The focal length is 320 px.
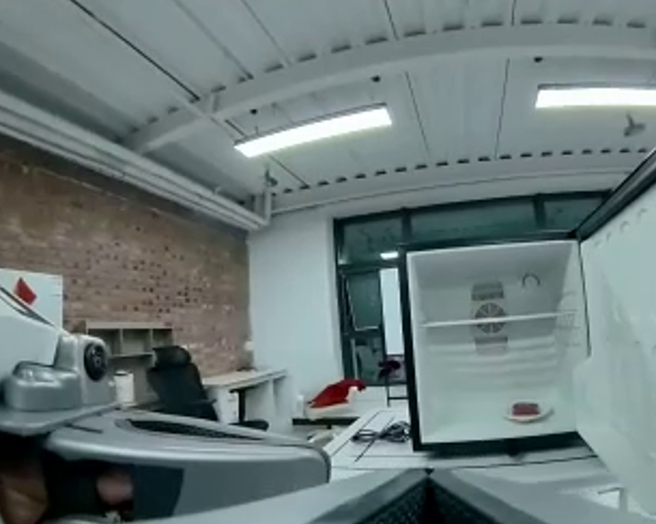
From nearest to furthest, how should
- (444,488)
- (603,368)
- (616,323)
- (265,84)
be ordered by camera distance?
(444,488) → (616,323) → (603,368) → (265,84)

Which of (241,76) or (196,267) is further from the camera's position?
(196,267)

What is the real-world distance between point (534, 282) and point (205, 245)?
378.5 centimetres

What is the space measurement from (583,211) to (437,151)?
192.5 cm

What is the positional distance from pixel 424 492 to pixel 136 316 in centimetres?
342.6

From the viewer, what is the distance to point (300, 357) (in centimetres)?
402.0

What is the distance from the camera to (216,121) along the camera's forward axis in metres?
2.593

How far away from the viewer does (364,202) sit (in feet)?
13.327

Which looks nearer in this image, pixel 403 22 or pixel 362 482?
pixel 362 482

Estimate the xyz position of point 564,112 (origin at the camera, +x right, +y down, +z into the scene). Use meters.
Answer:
(2.012, -1.446, 2.321)

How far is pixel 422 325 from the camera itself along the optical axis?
70.0cm

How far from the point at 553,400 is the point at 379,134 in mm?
2897

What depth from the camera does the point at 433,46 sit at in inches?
71.67

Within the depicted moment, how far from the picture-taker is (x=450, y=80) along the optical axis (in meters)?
2.247

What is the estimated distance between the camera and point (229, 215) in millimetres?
3966

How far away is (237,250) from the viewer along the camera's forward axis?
14.661 feet

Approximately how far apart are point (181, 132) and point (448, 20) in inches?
85.72

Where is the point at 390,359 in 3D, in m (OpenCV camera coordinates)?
(0.647, 1.064, 3.400)

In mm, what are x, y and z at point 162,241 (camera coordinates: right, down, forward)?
(-1703, -228, 3406)

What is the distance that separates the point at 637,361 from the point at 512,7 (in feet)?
7.107

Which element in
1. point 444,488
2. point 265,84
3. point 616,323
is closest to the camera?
point 444,488

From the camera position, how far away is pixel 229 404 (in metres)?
2.766

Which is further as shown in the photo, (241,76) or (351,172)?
(351,172)
